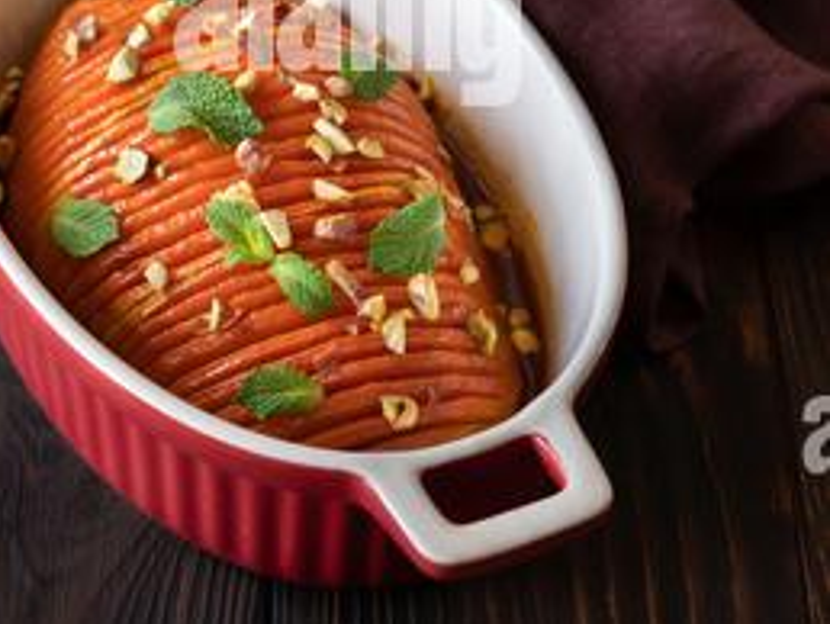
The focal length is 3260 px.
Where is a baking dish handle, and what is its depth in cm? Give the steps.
Position in the image: (503, 525)
Opposite edges: (387, 525), (606, 477)
Span in pixels = √((606 - 387)² + (525 - 477)²) = 224 px
Physical span ≈ 5.8 cm
Depth = focal length × physical span / span in pixels = 3260 × 5.8 / 224 = 84.4 cm
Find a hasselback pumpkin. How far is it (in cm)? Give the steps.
Position in the image: (258, 217)
Opposite edges: (40, 49), (509, 410)
Span in pixels = √((509 - 40)² + (410 - 49)²) = 592 px
Physical span ≈ 17.1 cm
Depth = focal length × physical span / span in pixels = 3260 × 17.1 / 592 = 94.2 cm
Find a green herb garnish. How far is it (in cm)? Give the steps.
Position in the image: (204, 107)
Opposite edges: (156, 101), (262, 123)
Span in pixels = √((262 - 156)² + (123 - 101)²) = 108 px
Physical span ≈ 3.2 cm
Depth = focal length × physical span / span in pixels = 3260 × 3.2 / 108 = 96.6 cm
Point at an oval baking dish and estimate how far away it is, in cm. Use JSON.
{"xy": [127, 403], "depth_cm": 87.8}
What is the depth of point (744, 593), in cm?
95.9
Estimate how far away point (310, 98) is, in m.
0.966
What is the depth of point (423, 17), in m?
1.029
